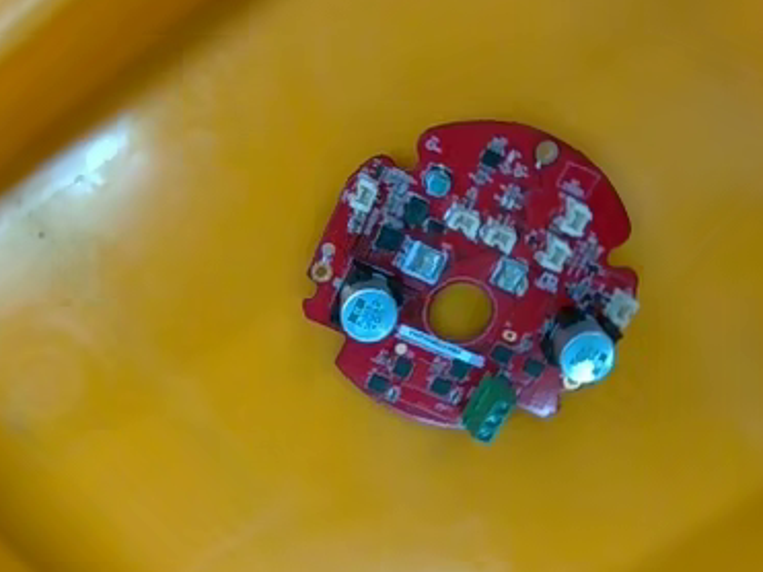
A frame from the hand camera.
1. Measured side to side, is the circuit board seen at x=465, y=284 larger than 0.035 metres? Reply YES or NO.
YES
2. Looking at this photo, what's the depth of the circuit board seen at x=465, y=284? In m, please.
0.23 metres
